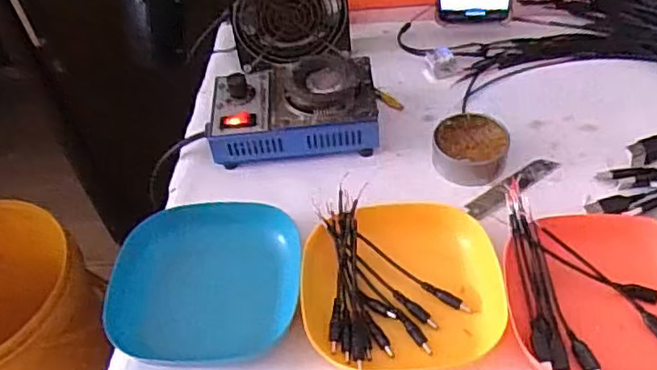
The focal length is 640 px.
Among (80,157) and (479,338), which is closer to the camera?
(479,338)

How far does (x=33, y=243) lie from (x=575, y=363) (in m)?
0.90

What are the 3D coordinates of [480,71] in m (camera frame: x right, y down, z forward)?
(0.153, -0.114, 0.647)

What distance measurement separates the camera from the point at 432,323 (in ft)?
1.50

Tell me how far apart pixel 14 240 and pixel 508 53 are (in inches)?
31.51

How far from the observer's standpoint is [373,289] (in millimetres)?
470

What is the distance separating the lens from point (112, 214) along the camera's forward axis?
1077 mm

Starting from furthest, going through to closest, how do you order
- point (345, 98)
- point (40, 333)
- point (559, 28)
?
point (40, 333) → point (559, 28) → point (345, 98)

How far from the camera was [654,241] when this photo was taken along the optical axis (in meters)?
0.46

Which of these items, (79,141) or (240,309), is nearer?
(240,309)

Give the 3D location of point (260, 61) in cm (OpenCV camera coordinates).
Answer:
(-7.1, -12.9, 67.4)

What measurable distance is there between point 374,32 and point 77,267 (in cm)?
49.5

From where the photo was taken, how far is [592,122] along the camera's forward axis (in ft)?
1.92

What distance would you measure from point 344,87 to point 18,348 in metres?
0.50

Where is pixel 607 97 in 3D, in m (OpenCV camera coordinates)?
(0.261, -0.082, 0.602)

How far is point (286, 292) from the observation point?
19.06 inches

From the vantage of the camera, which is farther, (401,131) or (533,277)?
(401,131)

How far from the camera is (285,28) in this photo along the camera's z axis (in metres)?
0.66

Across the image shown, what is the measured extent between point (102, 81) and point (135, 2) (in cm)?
18.7

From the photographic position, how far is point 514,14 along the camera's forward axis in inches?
27.19

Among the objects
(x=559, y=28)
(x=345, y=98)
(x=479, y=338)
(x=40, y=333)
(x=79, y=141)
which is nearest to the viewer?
(x=479, y=338)

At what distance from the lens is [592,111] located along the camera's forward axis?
0.59m

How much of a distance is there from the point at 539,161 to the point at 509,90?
0.329ft
